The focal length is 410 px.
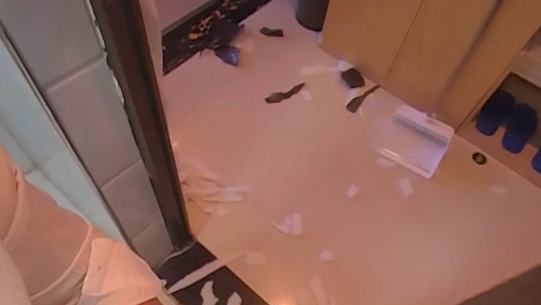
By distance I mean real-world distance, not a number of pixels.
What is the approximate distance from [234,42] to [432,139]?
37.48 inches

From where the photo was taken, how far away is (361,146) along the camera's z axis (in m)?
1.712

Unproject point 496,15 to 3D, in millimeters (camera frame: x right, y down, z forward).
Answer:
(623, -377, 1130)

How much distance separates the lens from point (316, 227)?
2.019 metres

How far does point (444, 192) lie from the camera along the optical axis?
5.115 ft

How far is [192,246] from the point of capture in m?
1.376

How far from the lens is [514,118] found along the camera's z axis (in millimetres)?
1477

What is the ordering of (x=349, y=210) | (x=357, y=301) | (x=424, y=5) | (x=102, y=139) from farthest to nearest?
1. (x=349, y=210)
2. (x=357, y=301)
3. (x=424, y=5)
4. (x=102, y=139)

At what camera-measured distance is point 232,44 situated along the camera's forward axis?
1.867m

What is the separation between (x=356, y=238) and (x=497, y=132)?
71.8 centimetres

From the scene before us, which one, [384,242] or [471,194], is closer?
[471,194]

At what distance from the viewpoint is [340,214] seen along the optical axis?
188.2 cm

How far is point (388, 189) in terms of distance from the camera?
165.9 cm

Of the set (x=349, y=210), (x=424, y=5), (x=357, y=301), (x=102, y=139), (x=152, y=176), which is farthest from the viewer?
(x=349, y=210)

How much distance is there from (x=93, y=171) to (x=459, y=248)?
131.0cm

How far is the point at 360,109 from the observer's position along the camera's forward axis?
1.703 m

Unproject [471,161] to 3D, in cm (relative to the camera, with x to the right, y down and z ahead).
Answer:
(76.7, 3.4, 156.5)

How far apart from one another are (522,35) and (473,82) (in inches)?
9.80

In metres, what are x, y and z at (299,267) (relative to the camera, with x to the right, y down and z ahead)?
(0.096, 0.375, 1.340)

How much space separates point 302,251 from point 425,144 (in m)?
0.635

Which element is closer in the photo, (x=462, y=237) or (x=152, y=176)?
(x=152, y=176)

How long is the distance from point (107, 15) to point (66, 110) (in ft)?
0.573

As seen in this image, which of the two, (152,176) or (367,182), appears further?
(367,182)
